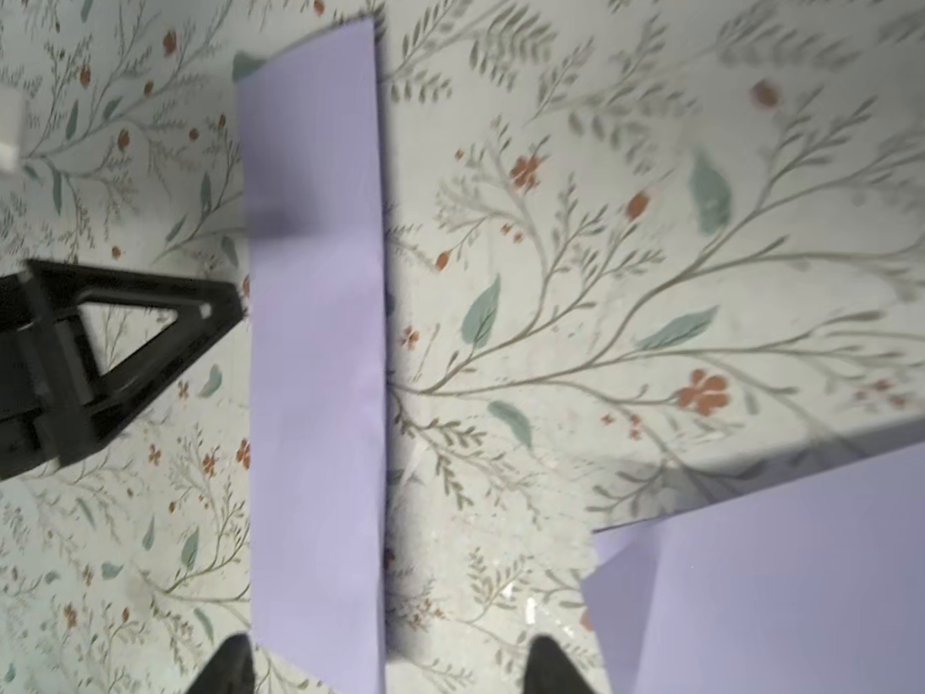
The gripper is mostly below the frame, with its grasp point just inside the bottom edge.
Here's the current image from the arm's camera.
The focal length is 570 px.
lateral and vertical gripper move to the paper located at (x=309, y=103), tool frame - 4.9 centimetres to the left / 5.8 centimetres up.
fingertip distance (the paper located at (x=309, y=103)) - 27.8 centimetres.
